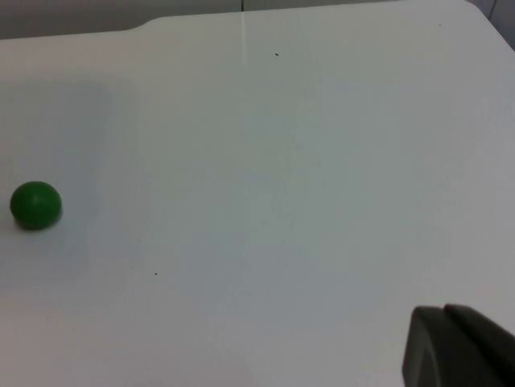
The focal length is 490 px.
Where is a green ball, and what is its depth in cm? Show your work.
Location: (36, 205)
Opposite edges: (36, 181), (36, 229)
Span in the image = 229 - 181 = 48 px
True span: about 4.6 cm
Distance = focal length * true span / span in the image = 490 * 4.6 / 48 = 47.0 cm
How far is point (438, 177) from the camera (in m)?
0.531
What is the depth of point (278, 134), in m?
0.575
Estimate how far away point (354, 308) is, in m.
0.430
